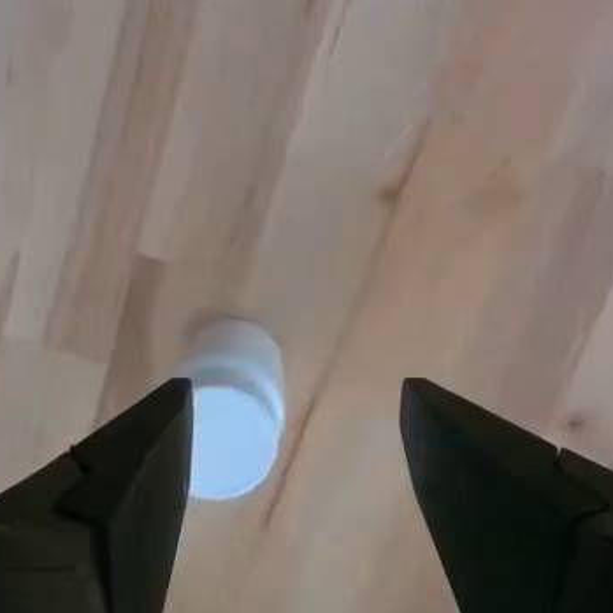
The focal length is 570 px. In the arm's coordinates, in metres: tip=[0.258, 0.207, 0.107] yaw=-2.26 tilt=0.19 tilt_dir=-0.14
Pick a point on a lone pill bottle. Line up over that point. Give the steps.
Lone pill bottle: pixel (227, 429)
Going straight down, the gripper lands at: (310, 301)
Error right in the image ~ -0.022 m
Error up in the image ~ -0.025 m
Image right, in the arm's axes = (cos(yaw), sin(yaw)) = (cos(-2.26), sin(-2.26)) = (-0.636, -0.772)
Image up, in the arm's axes = (-sin(yaw), cos(yaw)) = (0.772, -0.636)
Move = error right * image right + error up * image up = -0.022 * (-0.636, -0.772) + (-0.025) * (0.772, -0.636) = (-0.005, 0.033) m
New position = tip + move = (0.258, 0.207) + (-0.005, 0.033) = (0.253, 0.240) m
Length of the move = sqrt((-0.005)**2 + 0.033**2) = 0.033 m
Already lined up (within 0.02 m)? 0.033 >= 0.02, so no
